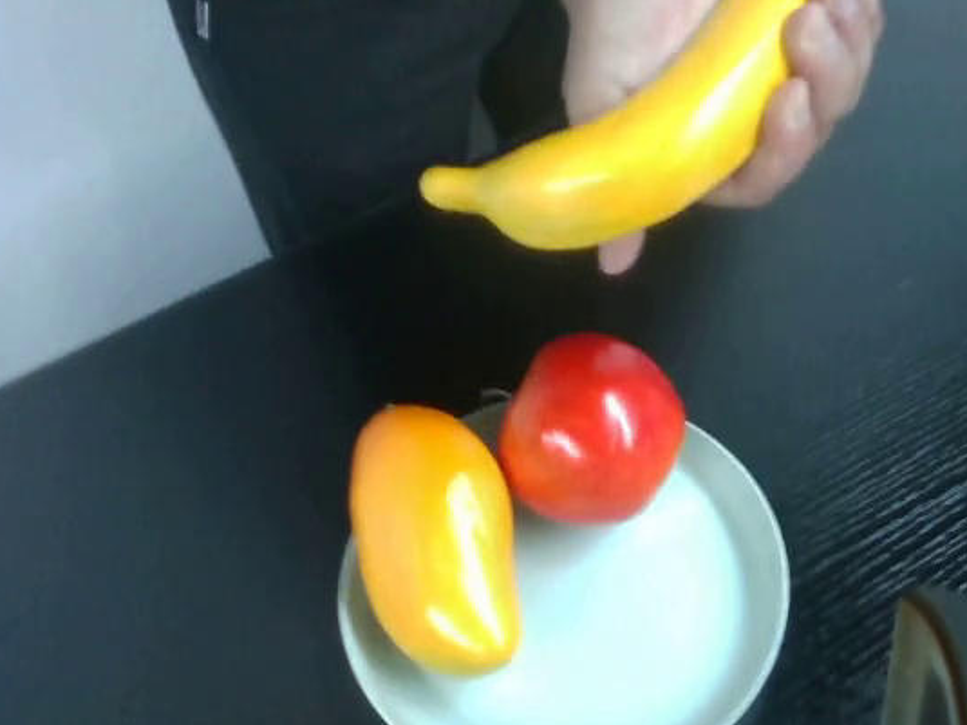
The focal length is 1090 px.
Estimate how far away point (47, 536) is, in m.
0.505
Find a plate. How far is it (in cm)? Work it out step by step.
Pixel: (714, 666)
Opposite edges: (371, 703), (787, 563)
Span in the image = sqrt((787 - 371)^2 + (703 - 563)^2) = 439 px
True span: about 17.5 cm
Distance = focal length * true span / span in the image = 1090 * 17.5 / 439 = 43.5 cm
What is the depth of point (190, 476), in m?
0.515
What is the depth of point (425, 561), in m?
0.421
